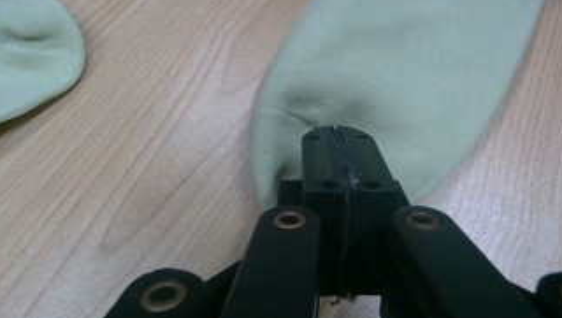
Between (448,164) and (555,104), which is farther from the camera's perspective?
(555,104)

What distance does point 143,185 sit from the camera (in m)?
0.11

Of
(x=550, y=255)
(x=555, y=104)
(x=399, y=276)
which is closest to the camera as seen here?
(x=399, y=276)

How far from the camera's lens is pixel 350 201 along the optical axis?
73 millimetres

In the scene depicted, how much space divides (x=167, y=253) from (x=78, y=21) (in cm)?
9.8

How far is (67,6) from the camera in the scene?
14.8cm

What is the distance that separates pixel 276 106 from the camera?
0.347ft

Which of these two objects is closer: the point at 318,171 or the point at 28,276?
the point at 318,171

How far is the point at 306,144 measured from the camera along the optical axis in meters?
0.09

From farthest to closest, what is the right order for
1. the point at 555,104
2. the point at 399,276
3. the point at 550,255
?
the point at 555,104
the point at 550,255
the point at 399,276

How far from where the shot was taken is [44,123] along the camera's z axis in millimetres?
124

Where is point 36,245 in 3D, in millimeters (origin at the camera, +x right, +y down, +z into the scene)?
(-66, 23, 106)

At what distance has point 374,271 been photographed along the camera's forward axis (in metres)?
0.07

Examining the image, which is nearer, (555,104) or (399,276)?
(399,276)

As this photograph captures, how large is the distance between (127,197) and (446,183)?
0.296 feet

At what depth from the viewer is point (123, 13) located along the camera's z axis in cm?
14.6

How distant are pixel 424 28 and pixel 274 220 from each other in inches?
3.62

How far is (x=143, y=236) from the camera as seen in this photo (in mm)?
107

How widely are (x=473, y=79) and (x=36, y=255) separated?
137mm

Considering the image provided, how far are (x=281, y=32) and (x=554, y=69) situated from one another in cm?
10.0

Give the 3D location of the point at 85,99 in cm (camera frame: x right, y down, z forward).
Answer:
(-6.5, -2.0, 12.8)

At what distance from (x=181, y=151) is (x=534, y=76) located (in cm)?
12.5

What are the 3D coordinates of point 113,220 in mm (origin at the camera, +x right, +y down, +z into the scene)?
(-47, 17, 109)
